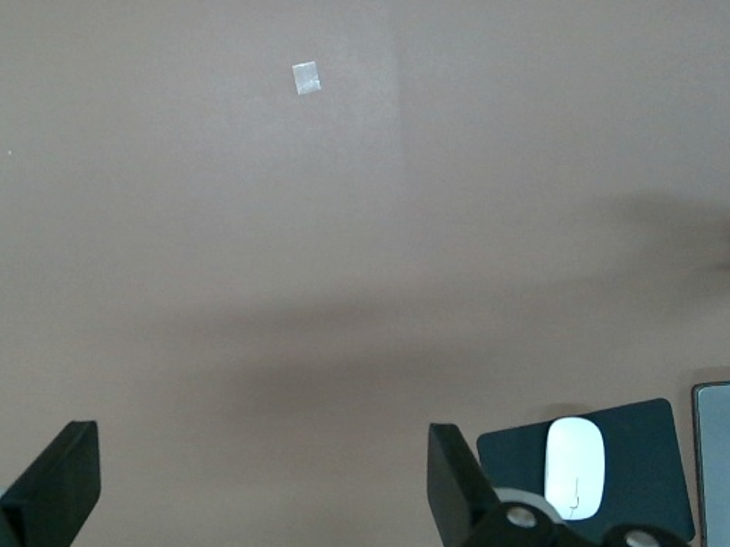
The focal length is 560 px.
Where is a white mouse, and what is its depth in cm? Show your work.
Location: (575, 452)
Edge pixels: (574, 418), (574, 520)
Apparent size = 520 − 418 = 102 px
Real size ≈ 10.4 cm
Depth = focal length × real size / apparent size = 560 × 10.4 / 102 = 57.1 cm
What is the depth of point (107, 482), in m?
0.630
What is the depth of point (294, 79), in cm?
56.7
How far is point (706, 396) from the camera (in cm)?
57.2
